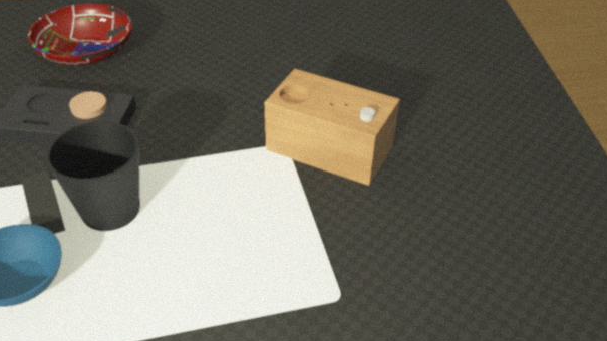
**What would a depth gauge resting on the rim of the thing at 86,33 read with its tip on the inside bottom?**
roughly 3.2 centimeters

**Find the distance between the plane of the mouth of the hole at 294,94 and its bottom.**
roughly 0.9 centimeters

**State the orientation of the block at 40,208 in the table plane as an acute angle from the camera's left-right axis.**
roughly 65 deg

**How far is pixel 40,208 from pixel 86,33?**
roughly 35.0 centimeters

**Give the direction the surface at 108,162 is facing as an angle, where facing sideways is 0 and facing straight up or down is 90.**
roughly 10 deg

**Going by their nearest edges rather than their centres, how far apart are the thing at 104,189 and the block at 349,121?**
roughly 14.1 centimeters

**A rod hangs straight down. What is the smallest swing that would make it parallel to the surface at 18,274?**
roughly 90 deg

